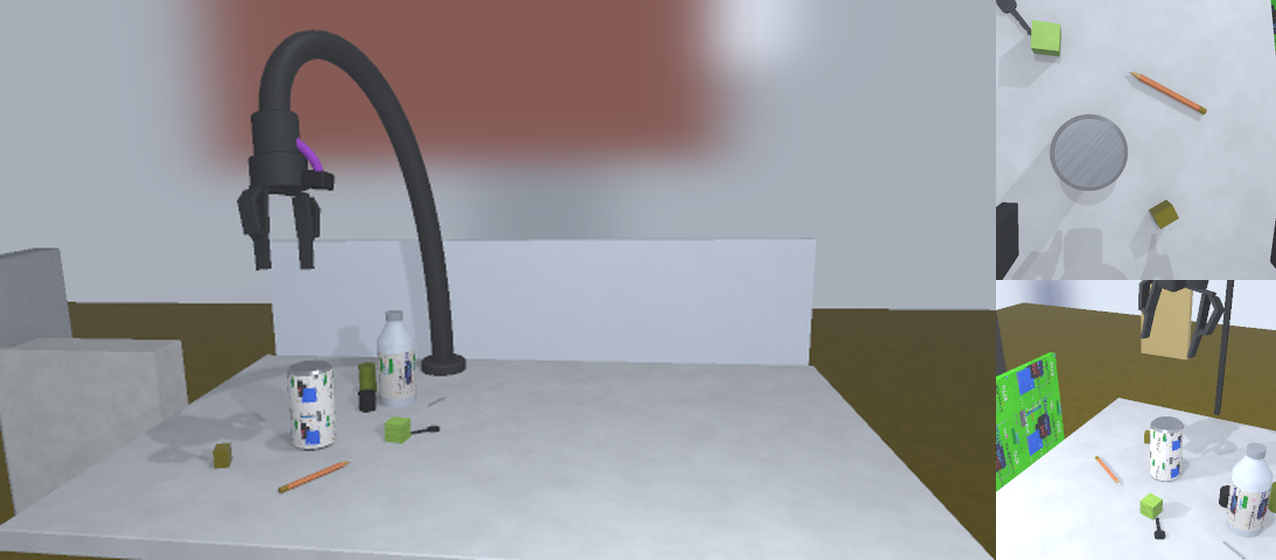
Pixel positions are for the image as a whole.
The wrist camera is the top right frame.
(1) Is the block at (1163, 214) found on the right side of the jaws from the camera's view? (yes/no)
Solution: yes
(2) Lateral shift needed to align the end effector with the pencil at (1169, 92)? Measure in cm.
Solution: right 4.3 cm
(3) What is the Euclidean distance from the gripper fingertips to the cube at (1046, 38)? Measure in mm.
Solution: roughly 281 mm
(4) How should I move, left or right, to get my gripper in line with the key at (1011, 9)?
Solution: left
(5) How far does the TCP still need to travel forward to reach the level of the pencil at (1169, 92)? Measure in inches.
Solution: roughly 11.1 in
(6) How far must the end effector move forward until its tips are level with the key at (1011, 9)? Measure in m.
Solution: roughly 0.263 m
